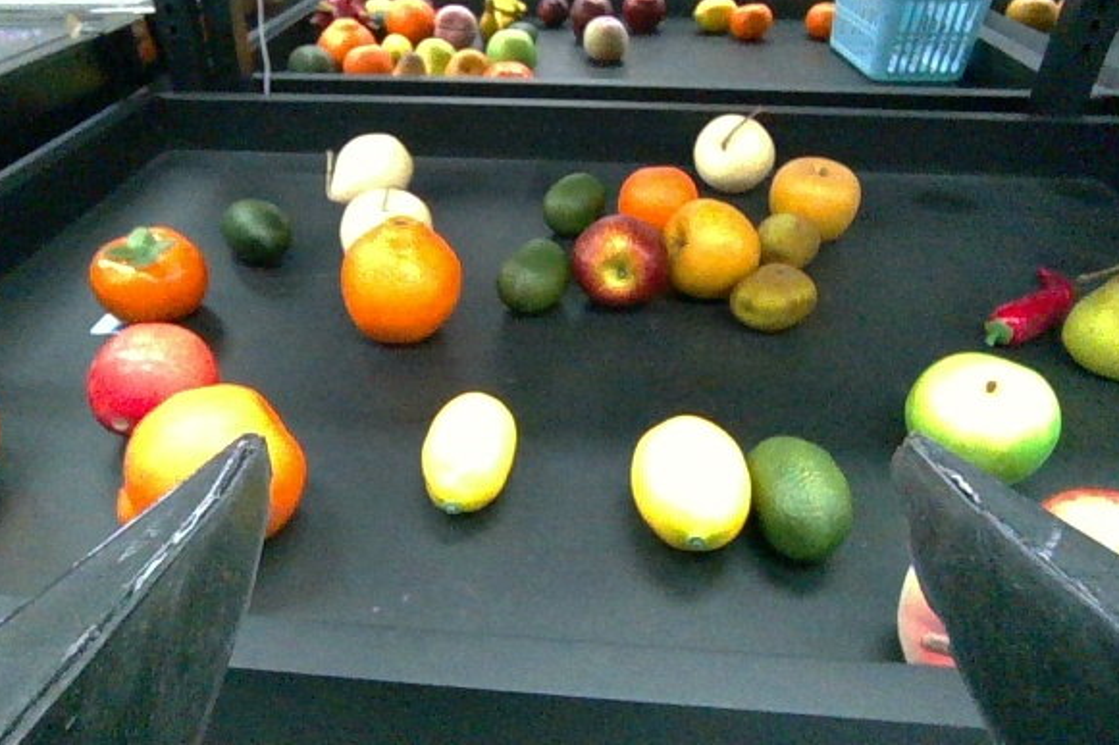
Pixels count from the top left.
Now find how far the lemon at (692,478) is from the slimmer yellow fruit at (468,449).
A) 52 centimeters B) 27 centimeters C) 14 centimeters
Answer: C
How much jaw opening does the slimmer yellow fruit require?
A) 9 centimeters B) 6 centimeters C) 18 centimeters D) 12 centimeters
Answer: B
Depth to the shelf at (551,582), please.
A) 44 centimeters B) 27 centimeters
Answer: A
